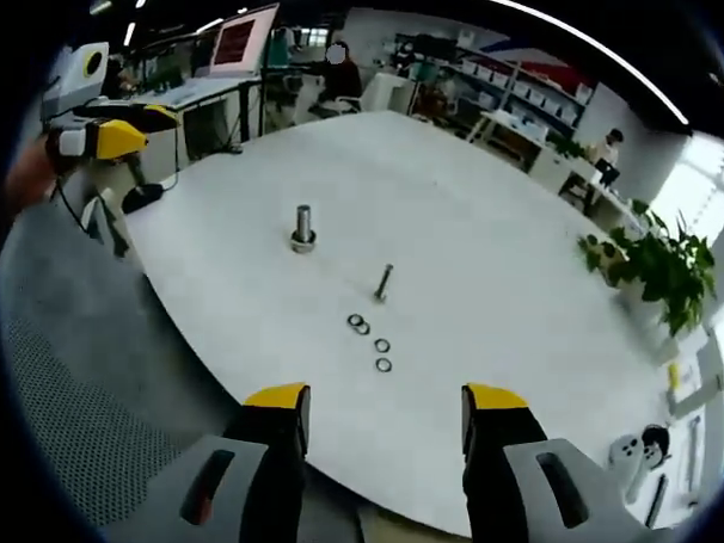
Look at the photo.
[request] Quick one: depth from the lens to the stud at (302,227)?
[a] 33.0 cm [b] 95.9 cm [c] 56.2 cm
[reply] [a]
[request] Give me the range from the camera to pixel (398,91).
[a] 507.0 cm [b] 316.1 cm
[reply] [b]
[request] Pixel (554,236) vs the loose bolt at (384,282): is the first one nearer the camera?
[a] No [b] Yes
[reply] [a]
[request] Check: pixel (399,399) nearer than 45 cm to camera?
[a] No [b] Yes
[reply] [b]
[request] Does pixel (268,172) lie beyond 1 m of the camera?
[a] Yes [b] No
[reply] [b]
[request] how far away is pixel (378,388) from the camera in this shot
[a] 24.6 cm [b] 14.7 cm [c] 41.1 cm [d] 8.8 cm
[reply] [a]
